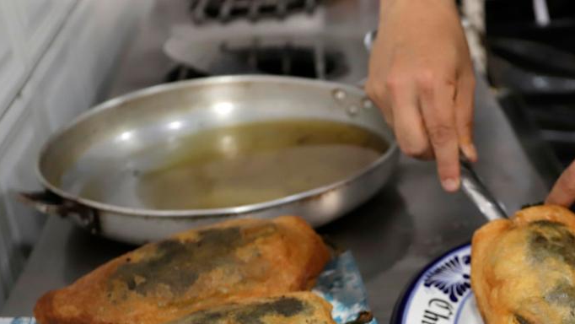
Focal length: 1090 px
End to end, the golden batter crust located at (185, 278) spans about 0.216 m.
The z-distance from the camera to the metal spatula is 0.844 m.
